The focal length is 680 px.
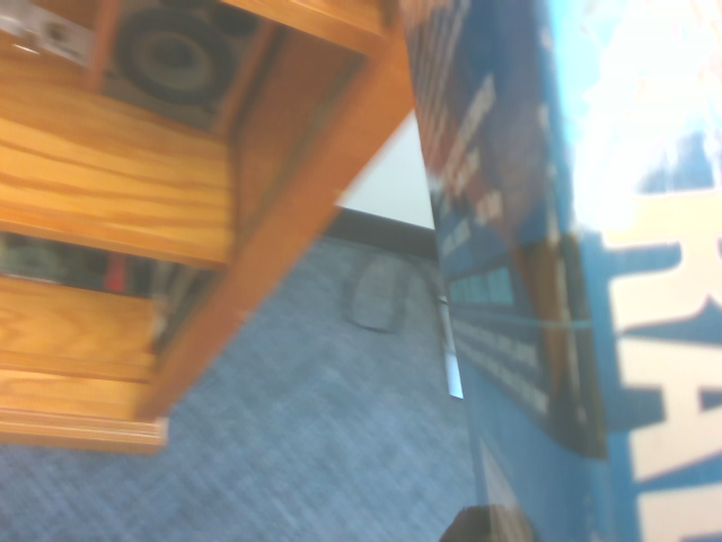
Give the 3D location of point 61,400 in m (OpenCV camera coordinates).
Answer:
(-0.410, 0.185, 0.941)

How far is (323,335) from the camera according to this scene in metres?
1.285

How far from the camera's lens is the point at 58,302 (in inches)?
38.64

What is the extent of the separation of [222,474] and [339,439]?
0.714ft

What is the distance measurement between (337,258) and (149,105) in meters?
0.707

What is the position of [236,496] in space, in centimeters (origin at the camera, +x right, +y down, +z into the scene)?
(-19.7, 36.2, 107.4)

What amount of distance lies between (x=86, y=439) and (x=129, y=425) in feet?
0.192

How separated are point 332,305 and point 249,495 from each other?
1.287 feet

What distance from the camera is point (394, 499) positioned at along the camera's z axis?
1201 millimetres

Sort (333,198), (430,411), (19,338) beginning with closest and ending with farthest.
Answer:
(333,198)
(19,338)
(430,411)

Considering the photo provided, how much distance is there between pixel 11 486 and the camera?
3.099ft

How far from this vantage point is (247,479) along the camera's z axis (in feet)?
3.585

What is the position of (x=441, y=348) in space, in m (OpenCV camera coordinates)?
(0.163, 0.173, 1.412)

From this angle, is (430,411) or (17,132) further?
(430,411)

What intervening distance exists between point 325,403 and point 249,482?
0.197m

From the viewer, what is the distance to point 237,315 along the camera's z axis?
0.730m

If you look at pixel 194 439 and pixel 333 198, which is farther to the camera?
pixel 194 439

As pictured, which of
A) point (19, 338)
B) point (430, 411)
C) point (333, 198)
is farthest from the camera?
point (430, 411)

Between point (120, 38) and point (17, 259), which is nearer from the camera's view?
point (120, 38)

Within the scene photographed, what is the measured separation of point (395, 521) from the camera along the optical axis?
1.183m

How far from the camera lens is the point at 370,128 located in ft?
1.607

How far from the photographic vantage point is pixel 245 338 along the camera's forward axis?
1.203 metres

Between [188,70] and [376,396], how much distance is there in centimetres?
75.9
